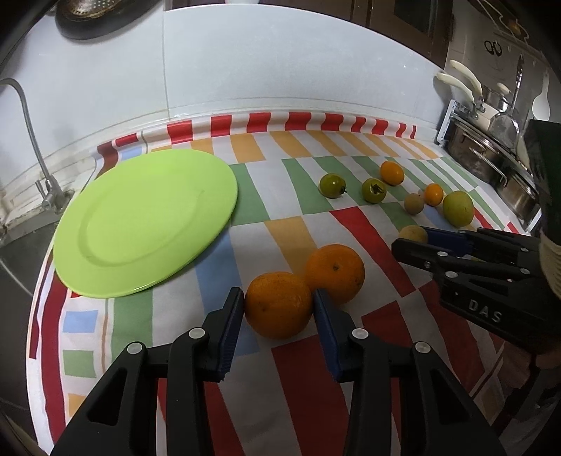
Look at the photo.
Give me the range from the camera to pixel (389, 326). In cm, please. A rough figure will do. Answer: Approximately 14 centimeters.
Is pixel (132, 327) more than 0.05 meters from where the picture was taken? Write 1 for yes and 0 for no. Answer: 1
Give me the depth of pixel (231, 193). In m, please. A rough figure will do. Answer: Approximately 0.20 meters.
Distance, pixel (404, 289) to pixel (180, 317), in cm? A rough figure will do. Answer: Approximately 18 centimeters.
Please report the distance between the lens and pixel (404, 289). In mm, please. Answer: Approximately 158 millimeters.
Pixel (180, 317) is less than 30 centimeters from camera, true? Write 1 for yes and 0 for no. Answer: 1
